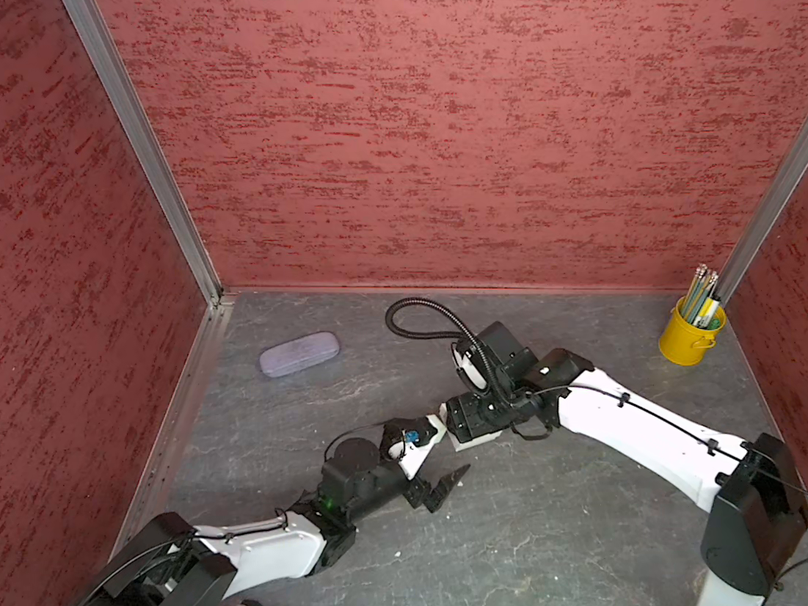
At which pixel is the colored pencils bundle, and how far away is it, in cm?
(701, 309), 105.4 cm
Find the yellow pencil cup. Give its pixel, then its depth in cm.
(679, 342), 105.5 cm
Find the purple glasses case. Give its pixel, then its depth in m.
(295, 353), 1.078 m
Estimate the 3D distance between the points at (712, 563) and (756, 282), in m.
0.845
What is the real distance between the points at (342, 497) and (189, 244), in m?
0.763
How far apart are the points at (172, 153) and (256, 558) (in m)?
0.809
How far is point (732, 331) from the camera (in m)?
1.241
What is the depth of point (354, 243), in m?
1.160
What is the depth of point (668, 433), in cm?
51.5
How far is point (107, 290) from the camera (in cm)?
88.6
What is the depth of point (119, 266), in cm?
92.2
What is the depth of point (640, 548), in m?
0.873
